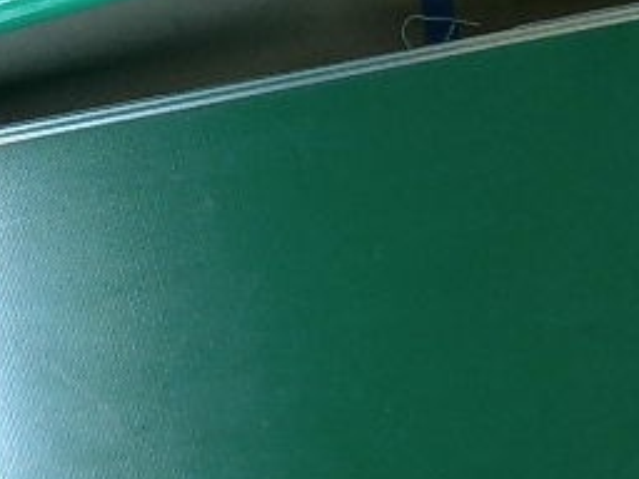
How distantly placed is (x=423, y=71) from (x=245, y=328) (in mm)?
84

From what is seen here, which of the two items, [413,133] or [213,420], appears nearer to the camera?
[413,133]

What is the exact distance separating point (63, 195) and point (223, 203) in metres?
0.041

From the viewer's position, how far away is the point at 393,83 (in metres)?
0.293

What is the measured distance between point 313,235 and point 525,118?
0.209ft

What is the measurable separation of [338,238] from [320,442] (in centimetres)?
6.0

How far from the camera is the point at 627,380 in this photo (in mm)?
318

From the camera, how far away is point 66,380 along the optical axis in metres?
0.322

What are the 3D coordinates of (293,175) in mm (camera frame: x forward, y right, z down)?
(302, -7, -17)

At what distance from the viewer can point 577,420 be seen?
1.056 feet

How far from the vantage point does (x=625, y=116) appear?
29.4 cm

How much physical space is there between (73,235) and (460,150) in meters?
0.103

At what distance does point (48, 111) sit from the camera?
369 millimetres

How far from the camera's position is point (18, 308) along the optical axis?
0.316 meters

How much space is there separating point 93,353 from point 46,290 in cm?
2.1

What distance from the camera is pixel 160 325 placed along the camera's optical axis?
1.037 ft

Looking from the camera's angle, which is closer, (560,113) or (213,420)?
(560,113)

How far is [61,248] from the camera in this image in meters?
0.310

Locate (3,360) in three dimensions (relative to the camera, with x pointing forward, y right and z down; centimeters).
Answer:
(32.0, -8.4, 3.2)

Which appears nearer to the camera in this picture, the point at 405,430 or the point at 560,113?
the point at 560,113

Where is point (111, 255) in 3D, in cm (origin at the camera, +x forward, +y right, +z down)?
(31.0, -5.4, 0.4)
